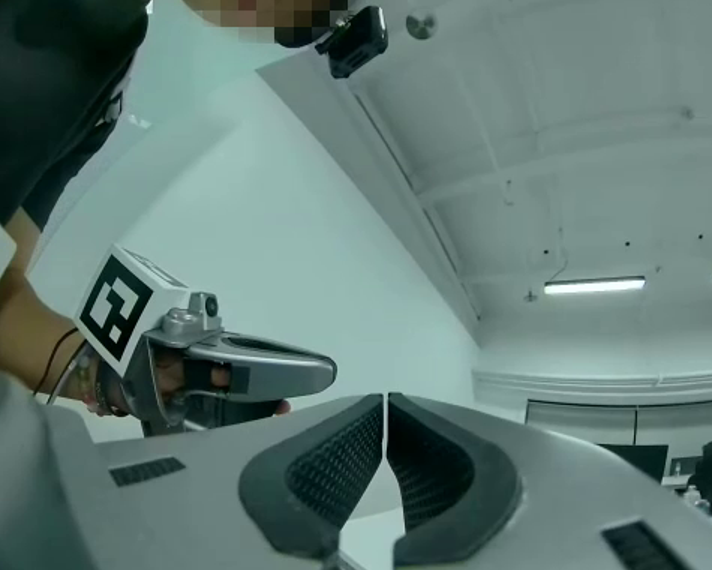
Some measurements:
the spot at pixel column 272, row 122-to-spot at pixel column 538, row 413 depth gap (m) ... 1.33
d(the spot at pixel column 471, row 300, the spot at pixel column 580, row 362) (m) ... 1.92
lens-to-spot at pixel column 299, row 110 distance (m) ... 1.56
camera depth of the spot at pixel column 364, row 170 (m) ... 1.98
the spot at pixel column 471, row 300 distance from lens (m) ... 3.43
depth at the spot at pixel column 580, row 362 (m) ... 2.14
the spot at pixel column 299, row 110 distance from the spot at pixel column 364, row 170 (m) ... 0.78
